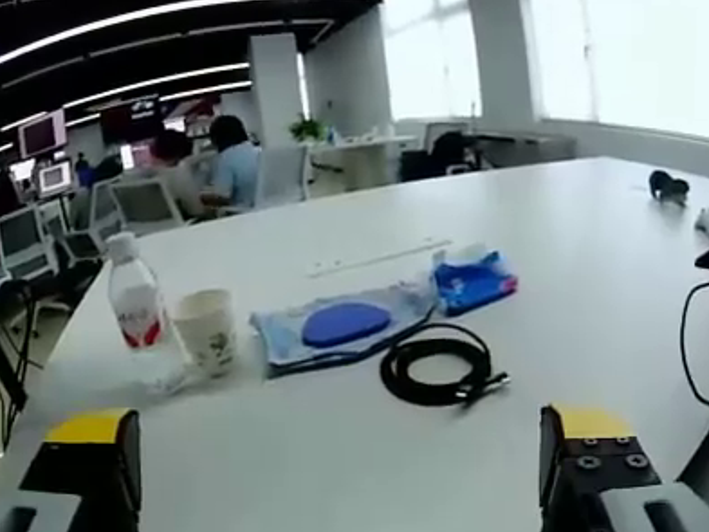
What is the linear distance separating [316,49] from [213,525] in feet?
23.176

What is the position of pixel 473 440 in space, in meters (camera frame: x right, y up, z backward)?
(0.101, -0.146, -0.286)

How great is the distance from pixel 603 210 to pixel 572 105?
2143 mm

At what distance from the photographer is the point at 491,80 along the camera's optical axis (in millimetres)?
2970

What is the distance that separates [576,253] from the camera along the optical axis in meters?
0.612

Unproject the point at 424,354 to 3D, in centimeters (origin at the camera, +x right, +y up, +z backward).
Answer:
(7.7, -9.6, -40.6)

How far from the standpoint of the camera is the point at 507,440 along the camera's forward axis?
0.279 meters

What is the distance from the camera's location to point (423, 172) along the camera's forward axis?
288.6 centimetres

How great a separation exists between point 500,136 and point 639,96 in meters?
1.154

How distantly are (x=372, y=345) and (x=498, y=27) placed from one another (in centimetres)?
329.3

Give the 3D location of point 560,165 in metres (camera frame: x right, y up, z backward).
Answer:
(0.922, 0.438, -1.487)

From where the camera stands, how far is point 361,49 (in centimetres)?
484.8

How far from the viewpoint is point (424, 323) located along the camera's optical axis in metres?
0.460

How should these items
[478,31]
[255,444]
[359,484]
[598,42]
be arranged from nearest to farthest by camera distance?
[359,484], [255,444], [598,42], [478,31]

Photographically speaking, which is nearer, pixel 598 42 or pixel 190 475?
pixel 190 475

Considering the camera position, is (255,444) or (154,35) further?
(154,35)

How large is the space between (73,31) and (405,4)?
3780 mm

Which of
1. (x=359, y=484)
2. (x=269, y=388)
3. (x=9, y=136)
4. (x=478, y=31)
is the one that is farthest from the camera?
(x=9, y=136)

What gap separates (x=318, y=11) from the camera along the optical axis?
4.764m

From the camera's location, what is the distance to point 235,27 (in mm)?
4506

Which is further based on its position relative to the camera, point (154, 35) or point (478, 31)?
point (154, 35)

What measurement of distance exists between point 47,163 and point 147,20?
2595mm

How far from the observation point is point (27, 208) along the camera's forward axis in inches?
69.50
